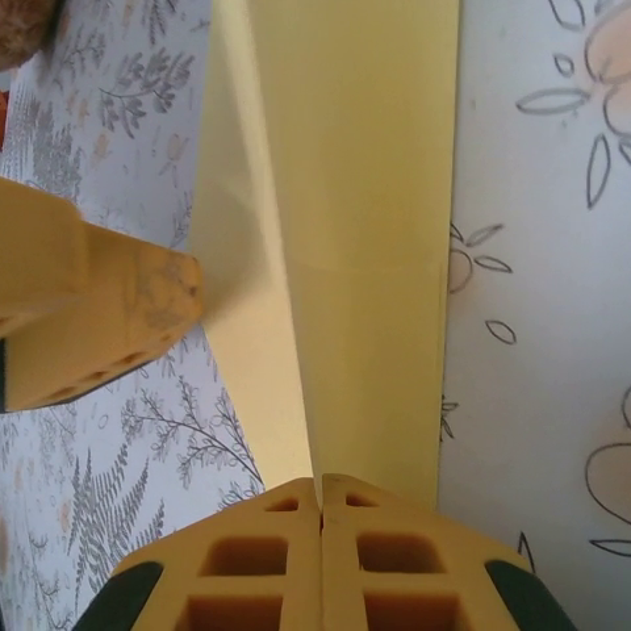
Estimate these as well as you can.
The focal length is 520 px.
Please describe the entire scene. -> A folded yellow sheet lies on a pale surface decorated with line-drawn flowers, leaves and ferns. Orange-yellow gripper fingers with rectangular openings meet at the bottom edge of the sheet, and another orange-yellow part reaches in from the left. A brown, rounded object is partly visible in the upper left corner.
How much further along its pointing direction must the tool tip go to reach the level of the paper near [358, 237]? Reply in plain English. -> 30 mm along the approach axis.
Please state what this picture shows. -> The picture shows orange-yellow gripper fingers pinching the edge of a folded yellow sheet on a surface with floral and leafy patterns.
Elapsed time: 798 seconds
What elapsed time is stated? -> 798 seconds
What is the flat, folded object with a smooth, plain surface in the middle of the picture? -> It appears to be a folded sheet of yellow paper.
